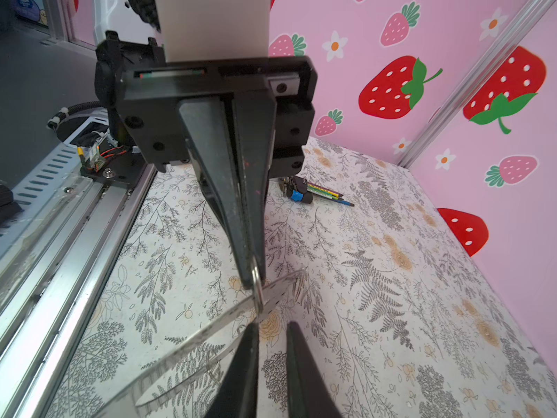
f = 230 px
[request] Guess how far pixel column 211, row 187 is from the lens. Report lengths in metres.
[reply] 0.100 m
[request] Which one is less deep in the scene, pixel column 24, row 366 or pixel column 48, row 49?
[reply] pixel column 24, row 366
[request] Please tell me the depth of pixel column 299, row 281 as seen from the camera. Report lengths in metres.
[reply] 0.343 m
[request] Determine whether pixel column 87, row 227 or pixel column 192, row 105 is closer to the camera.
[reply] pixel column 192, row 105
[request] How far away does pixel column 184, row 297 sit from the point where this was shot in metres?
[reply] 0.270 m
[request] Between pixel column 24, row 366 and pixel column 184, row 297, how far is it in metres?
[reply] 0.131 m
